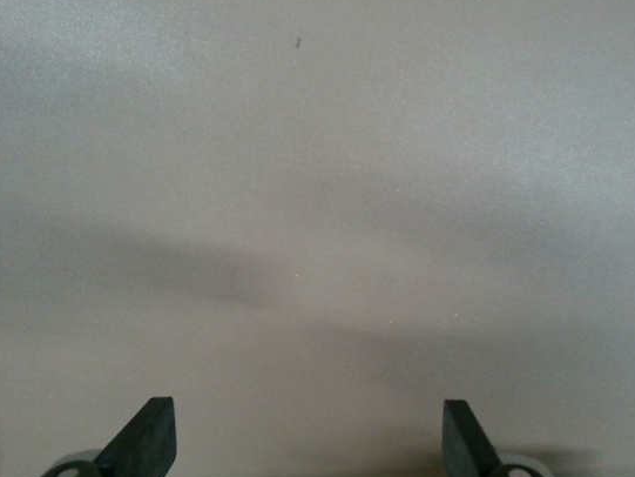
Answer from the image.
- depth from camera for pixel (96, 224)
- 25 cm
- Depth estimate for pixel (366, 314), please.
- 27 cm
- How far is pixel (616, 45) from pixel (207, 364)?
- 29 cm
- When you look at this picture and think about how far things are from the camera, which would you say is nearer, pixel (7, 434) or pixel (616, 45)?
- pixel (616, 45)
